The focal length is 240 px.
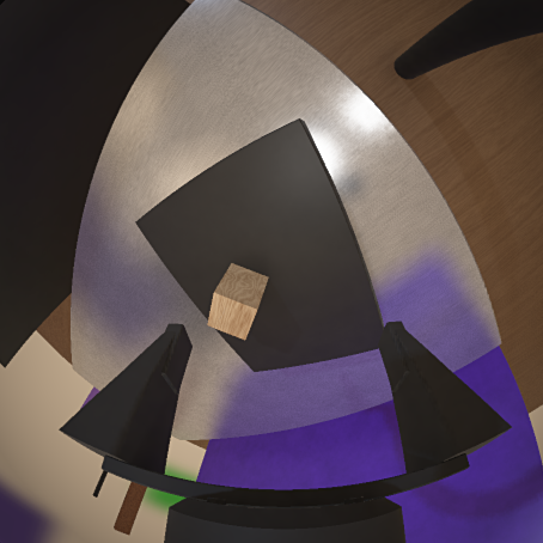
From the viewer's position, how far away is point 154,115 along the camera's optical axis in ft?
0.613

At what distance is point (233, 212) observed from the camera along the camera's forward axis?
179 mm

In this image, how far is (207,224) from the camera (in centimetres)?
18.9

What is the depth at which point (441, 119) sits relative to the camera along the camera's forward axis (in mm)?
571

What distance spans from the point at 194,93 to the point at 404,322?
1.132ft

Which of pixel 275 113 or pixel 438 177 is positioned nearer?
pixel 275 113

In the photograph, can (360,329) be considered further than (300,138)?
Yes

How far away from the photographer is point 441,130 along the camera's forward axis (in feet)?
1.953

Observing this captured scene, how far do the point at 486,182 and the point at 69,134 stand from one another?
1.336 m

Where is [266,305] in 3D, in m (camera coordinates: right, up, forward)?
(-0.005, -0.032, 0.225)

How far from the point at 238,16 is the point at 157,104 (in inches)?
4.56

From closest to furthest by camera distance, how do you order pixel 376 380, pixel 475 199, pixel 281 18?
pixel 376 380 < pixel 281 18 < pixel 475 199

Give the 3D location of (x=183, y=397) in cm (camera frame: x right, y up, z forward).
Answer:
(-22.7, -32.1, 53.1)

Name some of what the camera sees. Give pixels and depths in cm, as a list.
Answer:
- box (278,239): 18.5 cm
- block (237,300): 17.3 cm

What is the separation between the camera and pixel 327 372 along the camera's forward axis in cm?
35.1

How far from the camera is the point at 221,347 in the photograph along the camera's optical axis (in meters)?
0.362

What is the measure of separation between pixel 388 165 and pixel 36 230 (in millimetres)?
809

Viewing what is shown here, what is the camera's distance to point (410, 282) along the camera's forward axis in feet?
0.778
